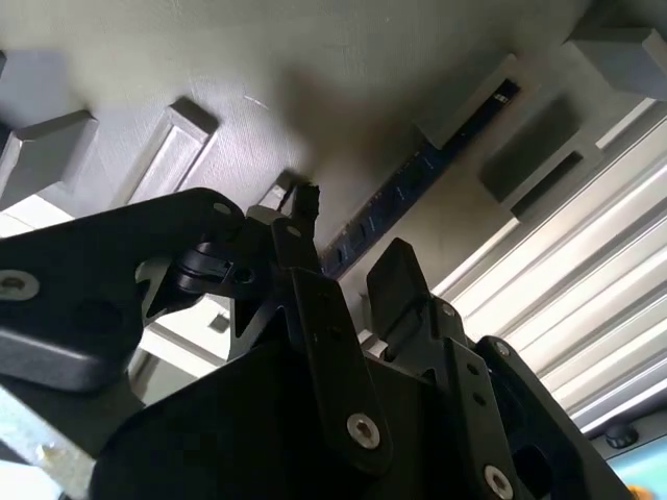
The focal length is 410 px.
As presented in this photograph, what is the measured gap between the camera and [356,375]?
0.242 ft

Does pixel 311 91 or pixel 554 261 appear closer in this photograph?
pixel 311 91

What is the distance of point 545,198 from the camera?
0.148 meters

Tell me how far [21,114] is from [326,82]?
119mm

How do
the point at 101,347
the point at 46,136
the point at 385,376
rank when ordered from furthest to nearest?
the point at 46,136 → the point at 385,376 → the point at 101,347

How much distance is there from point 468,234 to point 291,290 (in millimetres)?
115

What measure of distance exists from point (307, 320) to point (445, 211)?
4.41 inches

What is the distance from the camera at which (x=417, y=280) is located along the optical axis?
13.3 cm

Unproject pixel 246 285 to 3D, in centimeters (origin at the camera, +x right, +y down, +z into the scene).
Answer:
(-2.2, 1.0, 10.8)

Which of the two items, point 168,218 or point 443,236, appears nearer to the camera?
point 168,218

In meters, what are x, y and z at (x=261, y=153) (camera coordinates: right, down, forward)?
(-0.028, -0.038, 0.163)

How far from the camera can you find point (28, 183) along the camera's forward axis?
0.146 m

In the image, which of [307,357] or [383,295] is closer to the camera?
[307,357]

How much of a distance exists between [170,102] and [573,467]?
164 mm

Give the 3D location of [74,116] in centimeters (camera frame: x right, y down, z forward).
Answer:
(-9.7, -5.0, 15.3)

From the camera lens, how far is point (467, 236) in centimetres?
18.0

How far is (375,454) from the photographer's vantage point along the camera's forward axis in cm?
6.1

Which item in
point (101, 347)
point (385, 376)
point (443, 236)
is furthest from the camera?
point (443, 236)

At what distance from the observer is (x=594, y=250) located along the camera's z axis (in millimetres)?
192

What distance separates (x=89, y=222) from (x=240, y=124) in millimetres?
87

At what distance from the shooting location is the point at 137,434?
5.5 centimetres

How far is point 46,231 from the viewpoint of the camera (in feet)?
0.245

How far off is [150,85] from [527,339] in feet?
0.700
